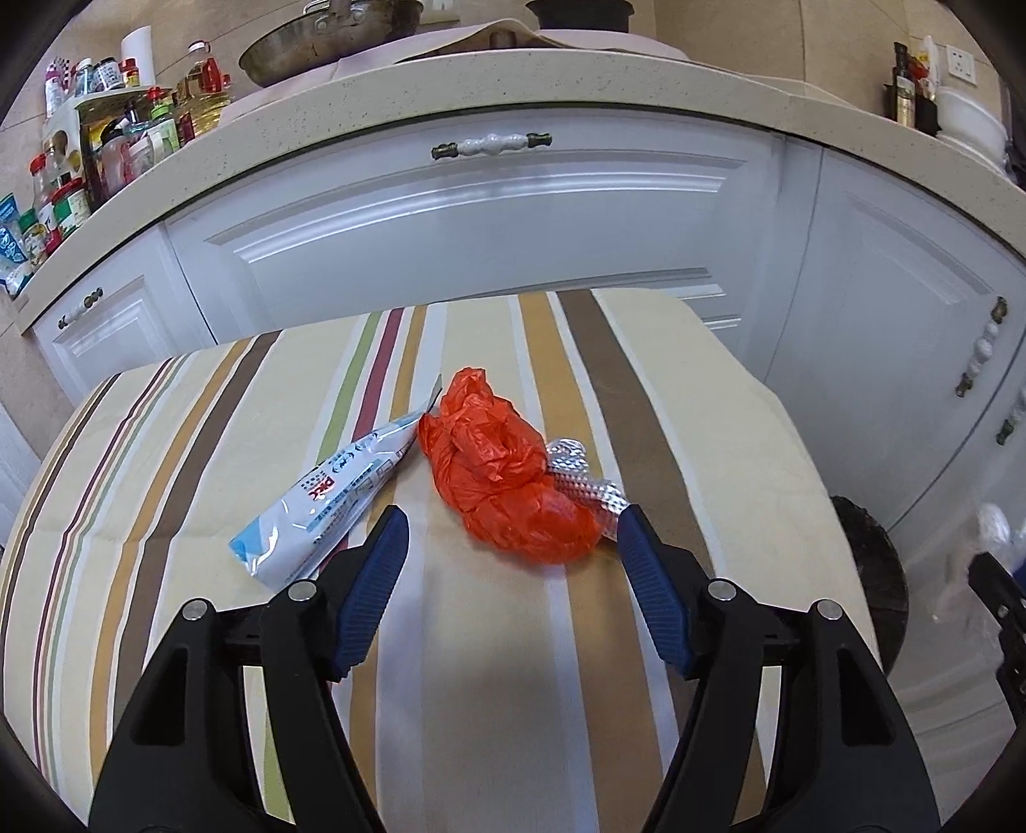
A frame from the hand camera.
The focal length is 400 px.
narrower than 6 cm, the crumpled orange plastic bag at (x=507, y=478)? yes
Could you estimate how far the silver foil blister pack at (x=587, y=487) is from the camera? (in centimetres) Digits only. 14.0
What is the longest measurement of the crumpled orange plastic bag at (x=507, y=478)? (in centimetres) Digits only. 7.7
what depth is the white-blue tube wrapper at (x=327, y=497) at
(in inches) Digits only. 6.1
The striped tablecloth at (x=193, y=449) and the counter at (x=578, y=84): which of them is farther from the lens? counter
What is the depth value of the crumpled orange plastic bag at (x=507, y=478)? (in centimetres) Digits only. 13.5
